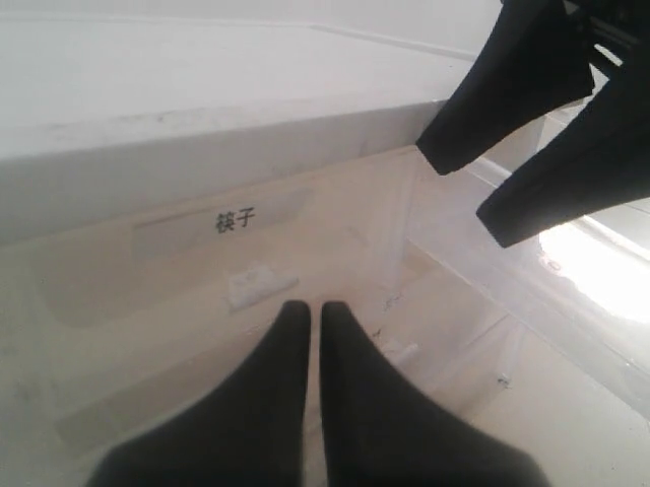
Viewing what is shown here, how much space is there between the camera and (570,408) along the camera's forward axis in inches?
14.53

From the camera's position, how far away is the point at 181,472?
50mm

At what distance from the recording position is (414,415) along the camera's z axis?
0.217 ft

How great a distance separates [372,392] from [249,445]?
22 mm

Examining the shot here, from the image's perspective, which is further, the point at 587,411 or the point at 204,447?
the point at 587,411

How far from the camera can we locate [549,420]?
14.03 inches

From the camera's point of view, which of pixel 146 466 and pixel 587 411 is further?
pixel 587 411

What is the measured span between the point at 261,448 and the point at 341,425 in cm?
1.1

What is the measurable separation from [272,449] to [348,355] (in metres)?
0.031

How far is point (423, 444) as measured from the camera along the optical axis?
0.057 metres

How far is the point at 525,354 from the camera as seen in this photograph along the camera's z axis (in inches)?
16.51

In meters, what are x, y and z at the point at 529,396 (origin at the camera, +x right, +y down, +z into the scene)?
(0.154, 0.131, 0.377)

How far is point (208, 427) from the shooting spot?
0.207 ft

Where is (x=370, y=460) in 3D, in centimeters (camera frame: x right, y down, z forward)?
(0.5, 2.6, 5.4)

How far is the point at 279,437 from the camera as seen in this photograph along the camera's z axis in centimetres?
6.3

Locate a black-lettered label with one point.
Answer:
[235,219]
